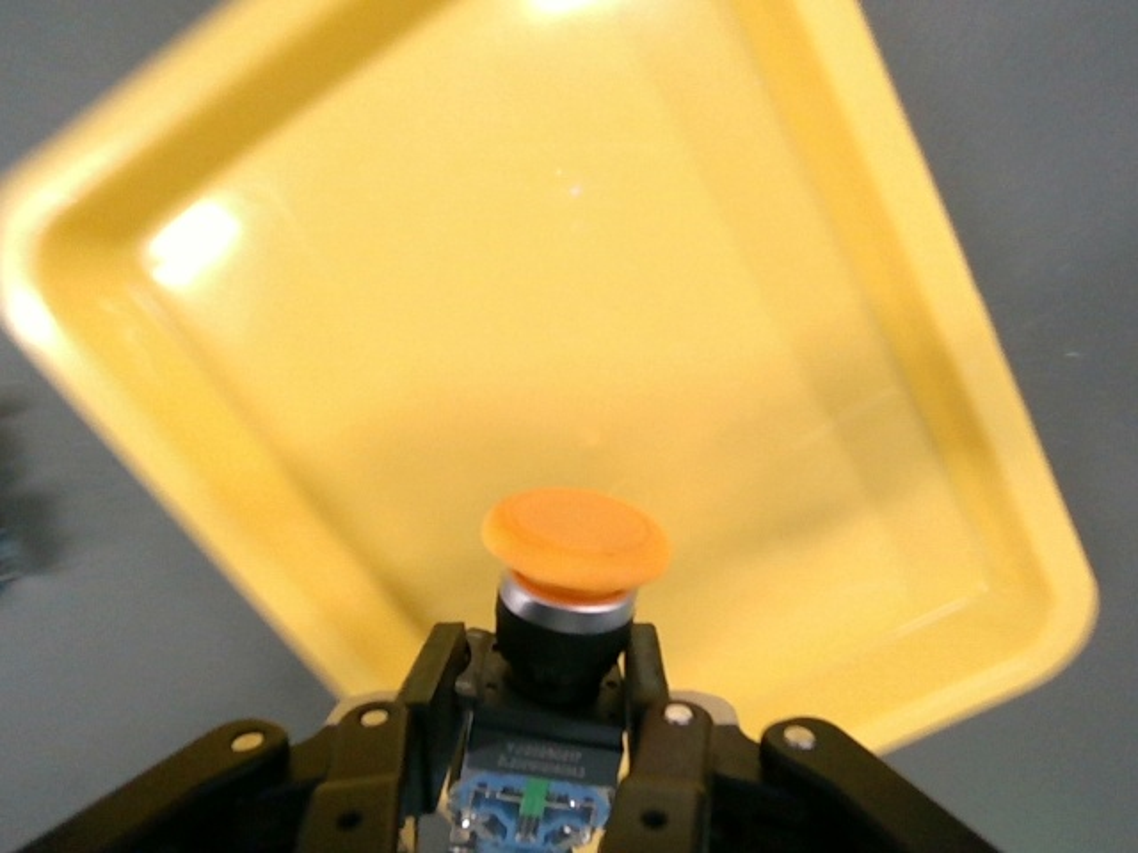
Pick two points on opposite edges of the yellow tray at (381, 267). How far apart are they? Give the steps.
True size ≈ 31.0 cm
Edge pixels: (48, 373), (1009, 373)
Size in pixels = 1009 - 48 = 961 px
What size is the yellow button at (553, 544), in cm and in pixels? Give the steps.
True size ≈ 3.7 cm
Edge pixels: (486, 544), (667, 544)
Size in pixels = 667 - 486 = 181 px
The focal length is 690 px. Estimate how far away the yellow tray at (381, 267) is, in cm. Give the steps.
Depth = focal length × true size / size in pixels = 690 × 31.0 / 961 = 22.3 cm
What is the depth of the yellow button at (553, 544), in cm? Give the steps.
Depth = focal length × true size / size in pixels = 690 × 3.7 / 181 = 14.1 cm
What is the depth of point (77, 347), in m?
0.217
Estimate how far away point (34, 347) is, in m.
0.216
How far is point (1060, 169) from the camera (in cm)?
22.3
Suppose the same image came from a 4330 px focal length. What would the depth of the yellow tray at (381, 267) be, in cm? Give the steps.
Depth = focal length × true size / size in pixels = 4330 × 31.0 / 961 = 139.7 cm
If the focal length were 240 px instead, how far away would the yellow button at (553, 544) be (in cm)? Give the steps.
Depth = focal length × true size / size in pixels = 240 × 3.7 / 181 = 4.9 cm
